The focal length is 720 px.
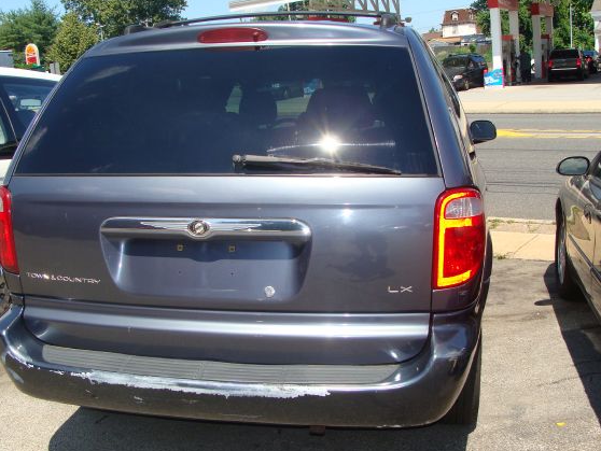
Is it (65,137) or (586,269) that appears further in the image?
(586,269)

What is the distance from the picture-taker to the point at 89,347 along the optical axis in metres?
2.99

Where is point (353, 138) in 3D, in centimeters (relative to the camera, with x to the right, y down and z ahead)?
(21, -34, 282)

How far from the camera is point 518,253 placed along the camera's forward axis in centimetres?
691

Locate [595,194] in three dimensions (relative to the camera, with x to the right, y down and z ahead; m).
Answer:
(1.79, -0.19, 4.40)

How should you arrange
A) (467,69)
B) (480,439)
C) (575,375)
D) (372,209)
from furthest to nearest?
(467,69) → (575,375) → (480,439) → (372,209)

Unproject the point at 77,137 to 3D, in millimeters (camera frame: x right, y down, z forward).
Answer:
(-960, -380, 3088)

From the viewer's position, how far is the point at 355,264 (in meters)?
2.69

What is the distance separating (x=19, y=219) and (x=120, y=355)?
72 centimetres

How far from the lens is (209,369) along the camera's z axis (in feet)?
9.23

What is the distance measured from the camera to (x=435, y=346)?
8.88ft

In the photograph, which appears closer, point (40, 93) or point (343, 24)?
point (343, 24)

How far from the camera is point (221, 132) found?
292 centimetres

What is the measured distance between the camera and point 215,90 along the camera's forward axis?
3053 millimetres

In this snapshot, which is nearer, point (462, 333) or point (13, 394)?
point (462, 333)

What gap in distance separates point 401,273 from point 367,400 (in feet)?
1.60

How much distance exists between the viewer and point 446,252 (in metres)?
2.71

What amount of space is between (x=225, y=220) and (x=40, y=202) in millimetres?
839

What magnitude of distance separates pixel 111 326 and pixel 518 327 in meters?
3.11

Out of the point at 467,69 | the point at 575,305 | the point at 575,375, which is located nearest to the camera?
the point at 575,375

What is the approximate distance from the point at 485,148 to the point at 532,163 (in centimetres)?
224

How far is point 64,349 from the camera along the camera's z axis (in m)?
3.02

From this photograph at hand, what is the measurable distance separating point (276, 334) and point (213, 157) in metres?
0.74
